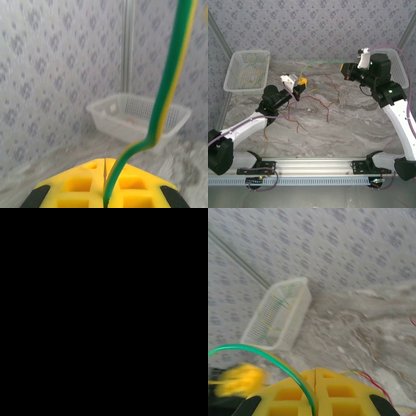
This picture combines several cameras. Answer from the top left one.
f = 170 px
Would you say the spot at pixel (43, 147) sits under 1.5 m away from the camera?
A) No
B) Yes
B)
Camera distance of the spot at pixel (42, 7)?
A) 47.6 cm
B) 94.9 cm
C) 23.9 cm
A)
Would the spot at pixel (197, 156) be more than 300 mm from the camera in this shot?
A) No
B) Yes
B)
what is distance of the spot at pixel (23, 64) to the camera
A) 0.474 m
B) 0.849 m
A)
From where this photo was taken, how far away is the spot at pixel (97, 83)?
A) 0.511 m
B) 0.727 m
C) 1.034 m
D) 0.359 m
B)
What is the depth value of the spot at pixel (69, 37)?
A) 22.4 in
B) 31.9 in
A)
